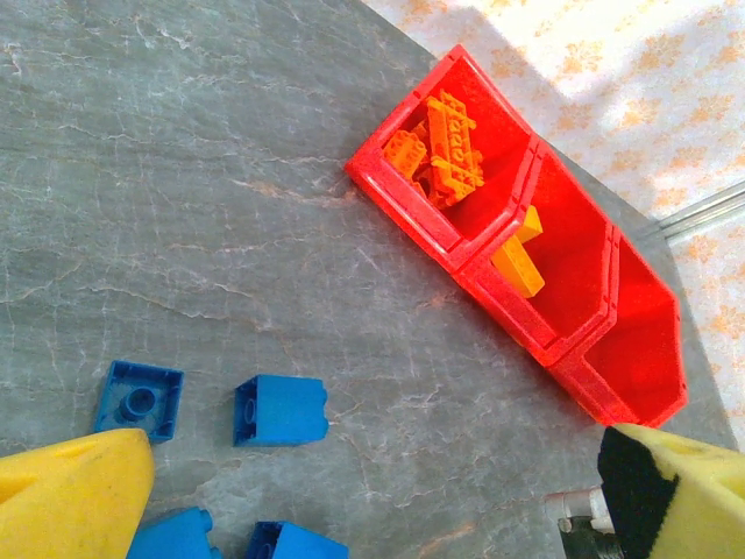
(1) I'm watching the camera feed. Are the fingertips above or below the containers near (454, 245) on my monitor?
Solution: below
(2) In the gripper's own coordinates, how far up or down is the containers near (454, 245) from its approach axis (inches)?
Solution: down 2.4 in
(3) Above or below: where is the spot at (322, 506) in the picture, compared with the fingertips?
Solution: below
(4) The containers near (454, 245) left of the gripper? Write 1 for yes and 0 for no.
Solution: 0
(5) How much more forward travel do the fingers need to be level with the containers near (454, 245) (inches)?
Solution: about 10.6 in
